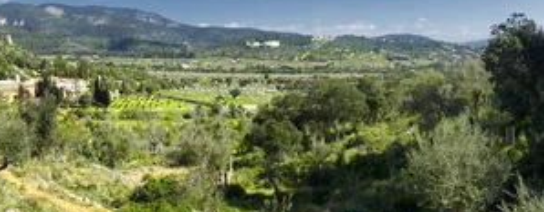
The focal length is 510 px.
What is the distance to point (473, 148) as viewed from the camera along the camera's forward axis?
16098 mm

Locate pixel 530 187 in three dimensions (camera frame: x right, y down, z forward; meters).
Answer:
(11.84, 3.68, 23.86)

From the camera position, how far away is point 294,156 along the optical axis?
1606 inches

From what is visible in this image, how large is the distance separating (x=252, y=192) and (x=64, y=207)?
15.3 m

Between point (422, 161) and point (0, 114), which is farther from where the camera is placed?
point (0, 114)

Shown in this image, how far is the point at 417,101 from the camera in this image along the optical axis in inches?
2204

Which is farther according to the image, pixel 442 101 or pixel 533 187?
pixel 442 101

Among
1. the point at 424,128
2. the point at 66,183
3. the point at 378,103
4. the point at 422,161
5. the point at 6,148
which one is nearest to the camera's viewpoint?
the point at 422,161

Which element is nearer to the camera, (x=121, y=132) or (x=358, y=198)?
(x=358, y=198)

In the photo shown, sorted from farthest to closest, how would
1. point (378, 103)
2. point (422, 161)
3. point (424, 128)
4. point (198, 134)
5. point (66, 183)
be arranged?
point (378, 103) > point (424, 128) > point (198, 134) > point (66, 183) > point (422, 161)

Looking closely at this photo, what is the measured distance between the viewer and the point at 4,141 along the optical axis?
78.9 ft

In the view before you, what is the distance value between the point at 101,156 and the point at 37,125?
20.5 metres

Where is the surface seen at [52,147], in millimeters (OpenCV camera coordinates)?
(-14978, 2746, 34317)

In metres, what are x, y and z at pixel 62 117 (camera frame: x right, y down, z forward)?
(-32.06, 1.73, 77.03)

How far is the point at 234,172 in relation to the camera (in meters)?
41.9

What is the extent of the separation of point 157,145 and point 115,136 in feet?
28.6

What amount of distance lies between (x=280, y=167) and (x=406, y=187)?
1318 cm

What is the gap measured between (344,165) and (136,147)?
3239cm

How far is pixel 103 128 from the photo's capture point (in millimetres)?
60198

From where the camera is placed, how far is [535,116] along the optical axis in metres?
24.0

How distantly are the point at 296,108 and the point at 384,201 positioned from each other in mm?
21796

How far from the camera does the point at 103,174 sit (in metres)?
36.6

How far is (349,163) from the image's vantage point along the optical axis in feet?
122
